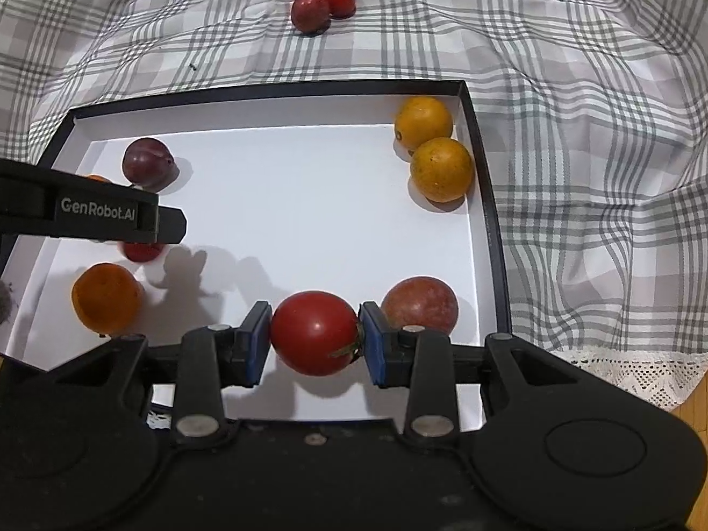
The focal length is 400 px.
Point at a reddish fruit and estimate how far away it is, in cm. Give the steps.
Location: (313, 327)
Edge pixels: (313, 291), (313, 375)
Apparent size = 375 - 291 = 84 px
True size ≈ 2.9 cm
Depth = focal length · true size / apparent size = 400 · 2.9 / 84 = 13.8 cm
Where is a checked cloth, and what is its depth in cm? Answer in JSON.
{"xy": [588, 33], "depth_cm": 30.6}
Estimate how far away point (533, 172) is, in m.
0.263
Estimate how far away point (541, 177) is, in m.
0.260
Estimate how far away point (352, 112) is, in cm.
28.5
